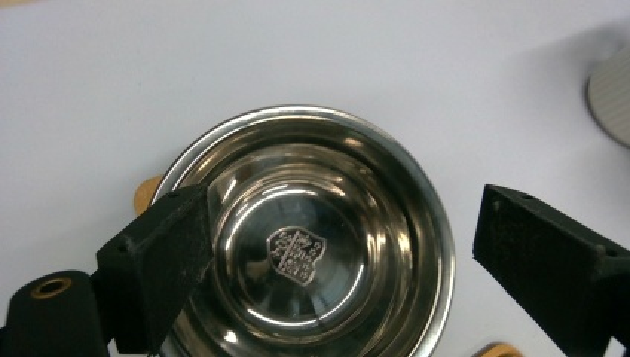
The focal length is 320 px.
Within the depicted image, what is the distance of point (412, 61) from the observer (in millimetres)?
246

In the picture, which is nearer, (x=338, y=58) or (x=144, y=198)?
(x=144, y=198)

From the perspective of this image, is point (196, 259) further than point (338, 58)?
No

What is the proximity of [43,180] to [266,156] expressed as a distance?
0.422ft

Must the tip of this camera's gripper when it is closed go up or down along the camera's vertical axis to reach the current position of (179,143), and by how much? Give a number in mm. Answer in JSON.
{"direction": "up", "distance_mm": 29}

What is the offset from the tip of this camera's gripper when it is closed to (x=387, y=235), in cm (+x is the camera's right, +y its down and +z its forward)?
(3.0, 2.4, 6.5)

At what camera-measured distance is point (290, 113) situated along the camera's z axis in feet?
0.53

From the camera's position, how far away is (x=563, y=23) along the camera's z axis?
0.28 m

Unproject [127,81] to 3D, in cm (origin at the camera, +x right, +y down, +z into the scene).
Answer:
(-12.2, -6.3, 20.8)

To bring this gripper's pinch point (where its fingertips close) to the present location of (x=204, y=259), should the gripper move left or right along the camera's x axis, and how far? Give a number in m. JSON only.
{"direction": "left", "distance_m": 0.040}

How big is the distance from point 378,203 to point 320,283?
0.06 m

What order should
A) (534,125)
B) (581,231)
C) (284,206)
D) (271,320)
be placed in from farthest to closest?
1. (534,125)
2. (284,206)
3. (271,320)
4. (581,231)

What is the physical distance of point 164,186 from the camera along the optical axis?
5.49 inches

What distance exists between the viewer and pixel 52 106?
196 mm

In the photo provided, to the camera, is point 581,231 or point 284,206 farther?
point 284,206

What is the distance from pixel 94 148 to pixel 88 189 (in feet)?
0.09

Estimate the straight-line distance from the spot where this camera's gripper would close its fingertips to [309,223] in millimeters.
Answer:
80

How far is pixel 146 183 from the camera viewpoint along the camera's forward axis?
7.29 inches

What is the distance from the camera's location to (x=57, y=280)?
6.0 centimetres

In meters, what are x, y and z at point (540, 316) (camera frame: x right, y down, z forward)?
(0.053, 0.033, 0.076)

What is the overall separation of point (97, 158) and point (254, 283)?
0.391ft

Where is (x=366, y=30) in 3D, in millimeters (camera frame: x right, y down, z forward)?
(40, -115, 249)

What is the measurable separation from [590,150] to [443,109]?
0.388 feet

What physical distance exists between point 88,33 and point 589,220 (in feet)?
1.20

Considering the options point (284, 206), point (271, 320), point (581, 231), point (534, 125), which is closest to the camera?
point (581, 231)

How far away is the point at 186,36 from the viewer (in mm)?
225

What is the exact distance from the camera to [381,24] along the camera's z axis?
25.3cm
